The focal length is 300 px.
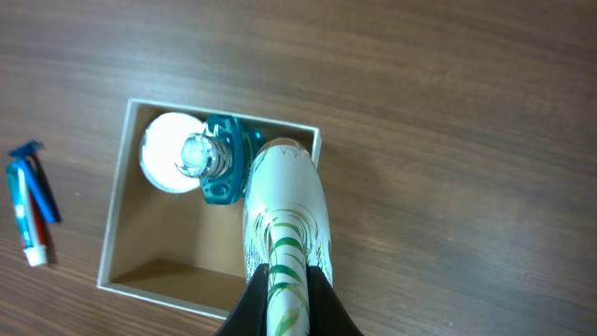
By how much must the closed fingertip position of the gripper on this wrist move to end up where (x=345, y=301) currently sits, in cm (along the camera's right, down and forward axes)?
(6.0, 12.7, 26.7)

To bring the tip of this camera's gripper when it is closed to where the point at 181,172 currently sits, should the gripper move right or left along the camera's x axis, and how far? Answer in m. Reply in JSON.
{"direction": "left", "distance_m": 0.078}

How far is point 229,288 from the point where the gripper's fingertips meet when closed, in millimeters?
275

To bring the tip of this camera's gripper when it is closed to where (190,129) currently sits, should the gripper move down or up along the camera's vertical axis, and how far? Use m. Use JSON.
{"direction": "up", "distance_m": 0.073}

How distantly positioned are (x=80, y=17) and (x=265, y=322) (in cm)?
50.9

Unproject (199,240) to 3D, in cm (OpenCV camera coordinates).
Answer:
(-12.2, 9.3, 38.2)

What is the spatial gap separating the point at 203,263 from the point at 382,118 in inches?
11.27

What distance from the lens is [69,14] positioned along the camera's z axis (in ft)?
1.348

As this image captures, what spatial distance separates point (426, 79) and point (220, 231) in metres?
0.312

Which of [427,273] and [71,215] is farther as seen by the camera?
[71,215]

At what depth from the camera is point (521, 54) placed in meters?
0.351

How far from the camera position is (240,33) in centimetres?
38.6

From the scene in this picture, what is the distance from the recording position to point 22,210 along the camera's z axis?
15.49 inches

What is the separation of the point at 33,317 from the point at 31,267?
0.219 ft

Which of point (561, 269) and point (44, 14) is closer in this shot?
point (561, 269)

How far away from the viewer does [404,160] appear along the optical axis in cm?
36.1

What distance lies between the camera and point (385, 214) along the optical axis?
0.361 m

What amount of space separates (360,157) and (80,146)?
36.9 centimetres

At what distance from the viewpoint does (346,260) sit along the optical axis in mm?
363

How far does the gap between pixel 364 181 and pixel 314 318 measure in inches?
12.16

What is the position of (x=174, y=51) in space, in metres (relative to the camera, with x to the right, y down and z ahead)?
(-0.158, -0.151, 0.394)

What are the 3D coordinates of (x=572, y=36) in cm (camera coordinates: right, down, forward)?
(31.9, -15.0, 34.6)

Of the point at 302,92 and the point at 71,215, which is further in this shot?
the point at 71,215

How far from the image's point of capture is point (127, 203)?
303mm

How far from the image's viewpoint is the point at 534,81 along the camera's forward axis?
0.349 m
